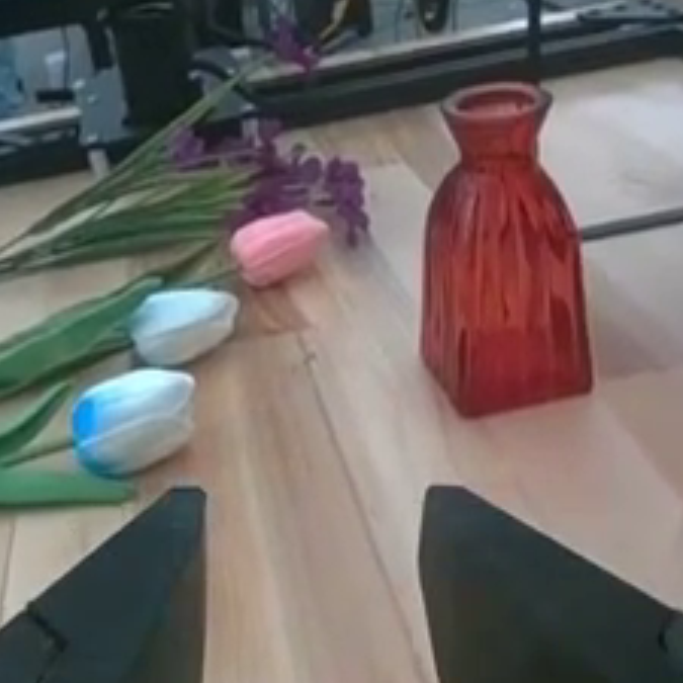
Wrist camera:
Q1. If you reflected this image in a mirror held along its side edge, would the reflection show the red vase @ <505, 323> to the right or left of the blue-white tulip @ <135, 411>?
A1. left

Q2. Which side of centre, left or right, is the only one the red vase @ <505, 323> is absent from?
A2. left

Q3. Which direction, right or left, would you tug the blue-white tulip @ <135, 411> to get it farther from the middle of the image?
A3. left

